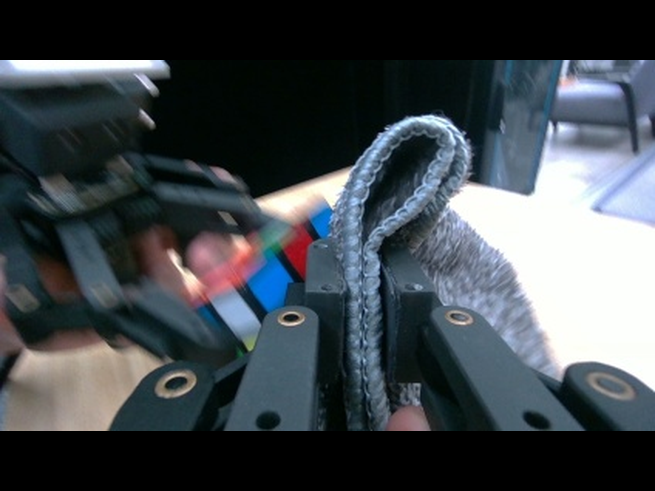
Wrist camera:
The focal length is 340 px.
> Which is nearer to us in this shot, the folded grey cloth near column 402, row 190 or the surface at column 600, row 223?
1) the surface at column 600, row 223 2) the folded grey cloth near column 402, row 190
2) the folded grey cloth near column 402, row 190
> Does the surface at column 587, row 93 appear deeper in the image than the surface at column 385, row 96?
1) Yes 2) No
1) Yes
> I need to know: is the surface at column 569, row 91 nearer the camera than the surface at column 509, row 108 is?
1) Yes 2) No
2) No
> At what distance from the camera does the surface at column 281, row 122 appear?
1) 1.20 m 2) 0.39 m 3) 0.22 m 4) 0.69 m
1) 1.20 m
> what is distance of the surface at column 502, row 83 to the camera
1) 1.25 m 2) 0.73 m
1) 1.25 m
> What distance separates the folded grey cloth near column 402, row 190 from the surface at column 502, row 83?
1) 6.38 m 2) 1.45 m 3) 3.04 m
2) 1.45 m
